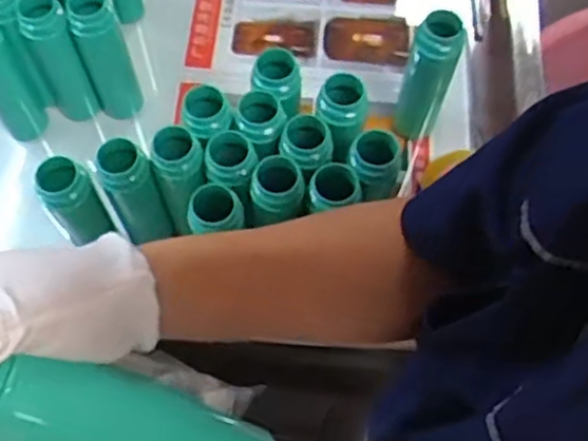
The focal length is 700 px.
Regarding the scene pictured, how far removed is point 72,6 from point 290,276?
44.4 centimetres

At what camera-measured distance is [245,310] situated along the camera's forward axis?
0.338 m

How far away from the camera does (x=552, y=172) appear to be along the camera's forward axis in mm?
310

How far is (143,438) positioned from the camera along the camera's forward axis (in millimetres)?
304

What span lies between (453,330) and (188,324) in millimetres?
122

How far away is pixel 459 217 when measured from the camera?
0.349 metres

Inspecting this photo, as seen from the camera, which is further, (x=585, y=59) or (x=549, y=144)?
(x=585, y=59)

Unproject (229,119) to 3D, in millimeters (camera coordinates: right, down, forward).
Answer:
(-56, -88, 606)

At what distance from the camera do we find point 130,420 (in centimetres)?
30.2

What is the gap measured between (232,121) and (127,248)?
33.0 centimetres

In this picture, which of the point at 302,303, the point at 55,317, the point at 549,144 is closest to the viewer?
the point at 55,317

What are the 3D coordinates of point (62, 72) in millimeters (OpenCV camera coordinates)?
(-246, -158, 732)

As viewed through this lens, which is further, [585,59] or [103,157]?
[585,59]

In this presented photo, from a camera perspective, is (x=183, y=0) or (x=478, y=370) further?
(x=183, y=0)

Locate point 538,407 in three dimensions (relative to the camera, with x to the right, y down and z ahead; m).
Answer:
(0.109, 0.083, 0.315)

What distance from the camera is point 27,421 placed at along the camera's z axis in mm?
273

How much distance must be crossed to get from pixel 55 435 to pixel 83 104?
56.8 cm

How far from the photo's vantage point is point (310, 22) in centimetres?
87.3

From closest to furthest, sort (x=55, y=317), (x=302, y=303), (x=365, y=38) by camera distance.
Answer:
(x=55, y=317)
(x=302, y=303)
(x=365, y=38)

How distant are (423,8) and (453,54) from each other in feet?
0.842

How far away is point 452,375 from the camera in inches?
12.69

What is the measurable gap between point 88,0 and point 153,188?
0.204 m

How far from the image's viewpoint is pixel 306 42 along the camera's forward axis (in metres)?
0.862
